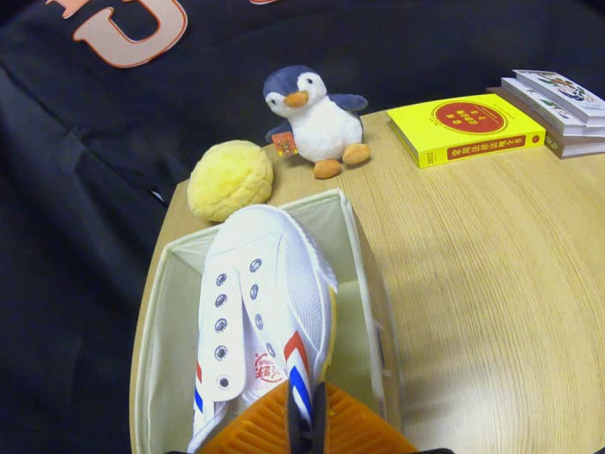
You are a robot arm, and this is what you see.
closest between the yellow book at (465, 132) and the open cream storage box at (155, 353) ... The open cream storage box
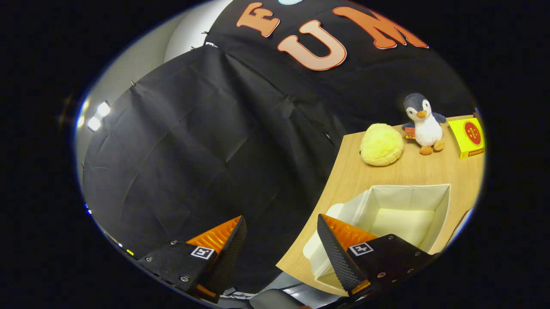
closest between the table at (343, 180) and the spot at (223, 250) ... The spot at (223, 250)
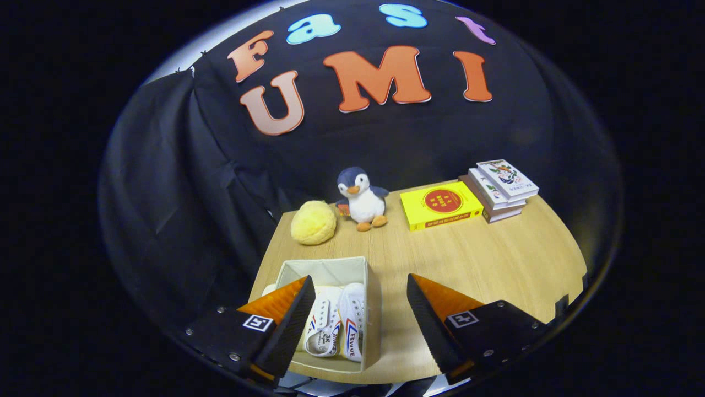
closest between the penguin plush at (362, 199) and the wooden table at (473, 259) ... The wooden table
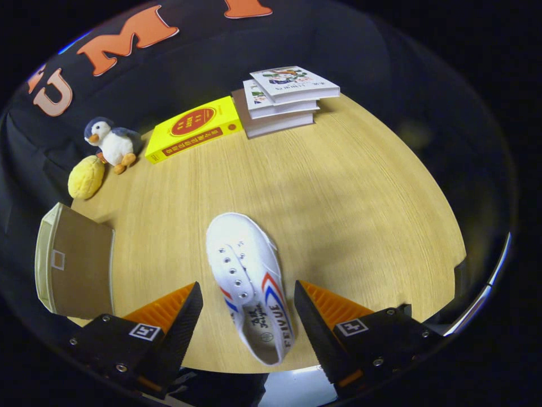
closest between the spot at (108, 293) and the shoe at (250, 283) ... The shoe at (250, 283)
